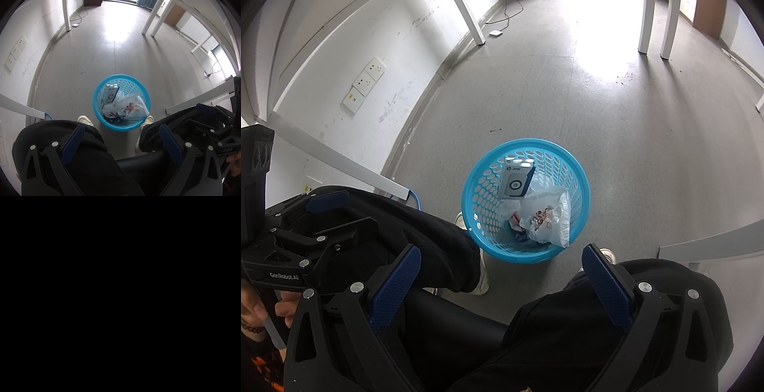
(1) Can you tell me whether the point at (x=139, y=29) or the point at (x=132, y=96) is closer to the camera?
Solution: the point at (x=132, y=96)
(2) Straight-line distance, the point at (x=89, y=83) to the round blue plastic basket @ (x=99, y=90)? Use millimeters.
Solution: 276 millimeters
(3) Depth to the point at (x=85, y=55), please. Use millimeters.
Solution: 697 millimeters
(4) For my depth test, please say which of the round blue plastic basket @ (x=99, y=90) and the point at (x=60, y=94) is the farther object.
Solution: the point at (x=60, y=94)
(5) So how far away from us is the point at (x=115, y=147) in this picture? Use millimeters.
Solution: 542 millimeters
